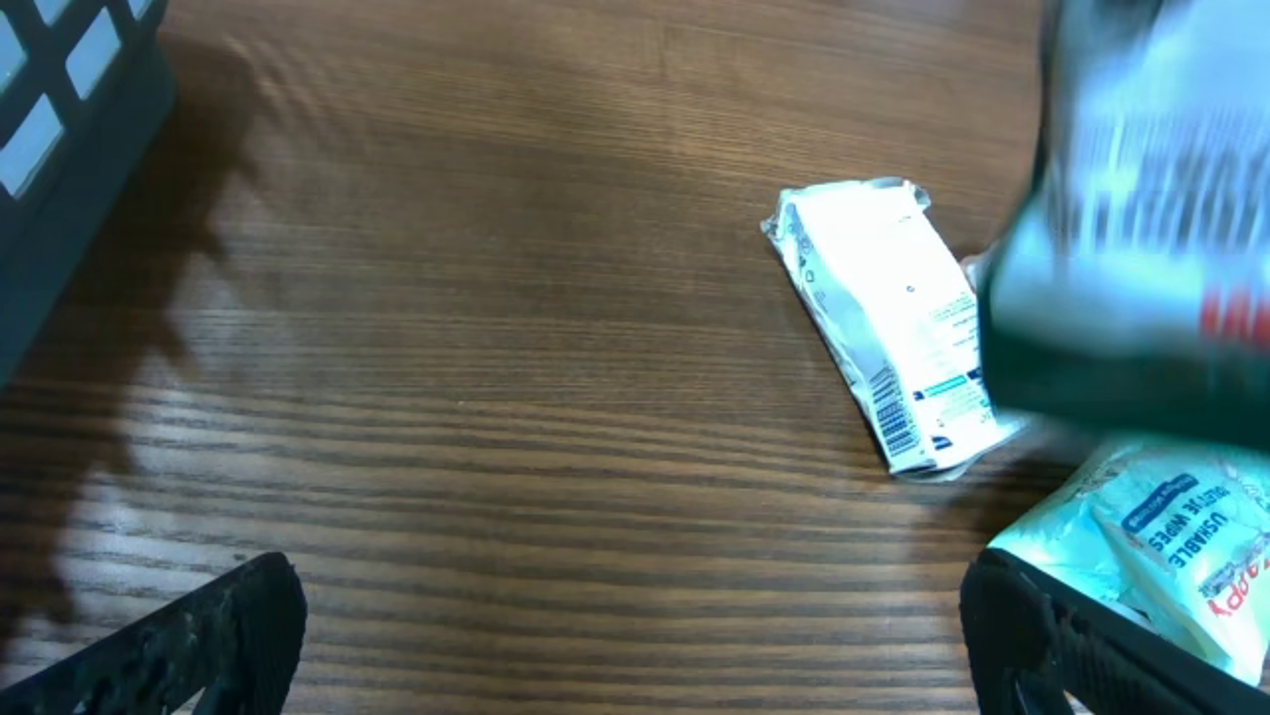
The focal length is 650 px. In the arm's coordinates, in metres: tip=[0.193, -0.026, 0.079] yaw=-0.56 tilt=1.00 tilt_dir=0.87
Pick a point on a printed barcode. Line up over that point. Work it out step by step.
Printed barcode: at (897, 429)
Where the gripper would land: (555, 653)
Gap right in the picture ≈ 0.115 m
Gap up in the picture ≈ 0.076 m
Picture right, in the arm's axes = (cos(yaw), sin(yaw)) = (cos(-0.56), sin(-0.56)) = (0.847, -0.531)
Picture up, in the arm's axes = (-sin(yaw), cos(yaw)) = (0.531, 0.847)
Move = gap right · picture right + gap up · picture up = 0.115 · (0.847, -0.531) + 0.076 · (0.531, 0.847) = (0.138, 0.003) m
Goal = tip + move = (0.193, -0.026) + (0.138, 0.003) = (0.331, -0.023) m
Distance to move = √(0.138² + 0.003²) = 0.138 m
Already lined up (within 0.02 m)? 0.138 ≥ 0.02, so no
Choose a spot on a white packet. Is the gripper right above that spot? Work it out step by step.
White packet: at (870, 265)
Where the gripper would land: (555, 653)
Gap right in the picture ≈ 0.106 m
Gap up in the picture ≈ 0.135 m
Picture right, in the arm's axes = (cos(yaw), sin(yaw)) = (cos(-0.56), sin(-0.56)) = (0.847, -0.531)
Picture up, in the arm's axes = (-sin(yaw), cos(yaw)) = (0.531, 0.847)
Move = gap right · picture right + gap up · picture up = 0.106 · (0.847, -0.531) + 0.135 · (0.531, 0.847) = (0.161, 0.058) m
Goal = tip + move = (0.193, -0.026) + (0.161, 0.058) = (0.354, 0.032) m
Distance to move = √(0.161² + 0.058²) = 0.171 m
Lined up (within 0.02 m)? 0.171 ≥ 0.02, so no
